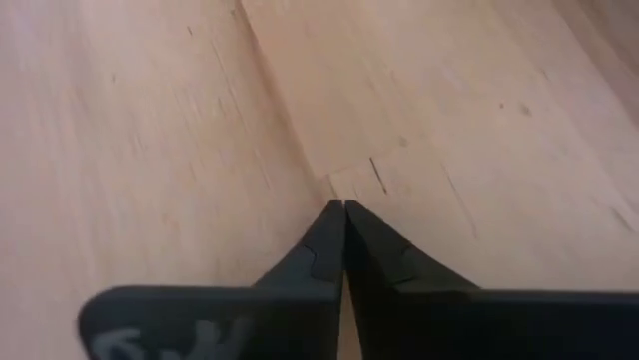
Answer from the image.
I'm wondering how far pixel column 26, row 335 is from pixel column 122, row 172. Measure in inches. Round it. Just the number. -> 2
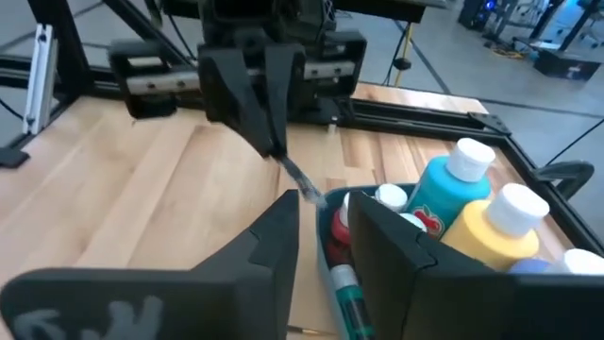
I'm wondering how far pixel column 169, row 226 is from pixel column 529, row 17. Measure in inches. Round it. Just the number. -> 197
